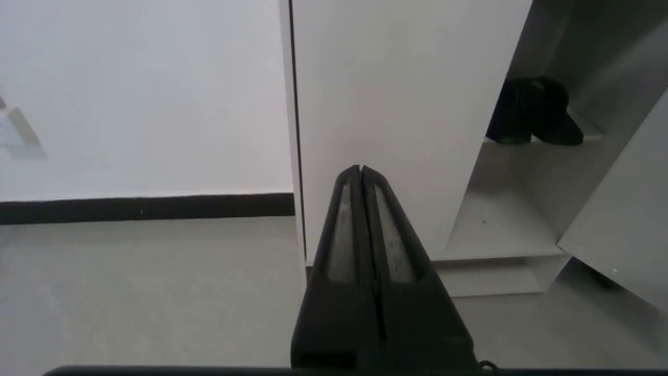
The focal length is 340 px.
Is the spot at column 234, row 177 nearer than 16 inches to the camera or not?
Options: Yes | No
No
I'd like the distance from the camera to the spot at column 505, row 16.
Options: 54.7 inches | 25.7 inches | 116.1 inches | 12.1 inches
12.1 inches
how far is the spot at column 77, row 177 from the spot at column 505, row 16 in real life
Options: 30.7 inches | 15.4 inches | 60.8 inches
30.7 inches
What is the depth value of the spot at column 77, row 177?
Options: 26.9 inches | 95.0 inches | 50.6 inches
26.9 inches
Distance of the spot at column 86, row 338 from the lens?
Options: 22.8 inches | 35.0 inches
22.8 inches
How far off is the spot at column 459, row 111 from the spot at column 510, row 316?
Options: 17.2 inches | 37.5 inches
17.2 inches
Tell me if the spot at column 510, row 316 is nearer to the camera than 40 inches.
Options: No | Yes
Yes
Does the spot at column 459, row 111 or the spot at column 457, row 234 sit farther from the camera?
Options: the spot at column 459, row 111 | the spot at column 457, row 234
the spot at column 457, row 234
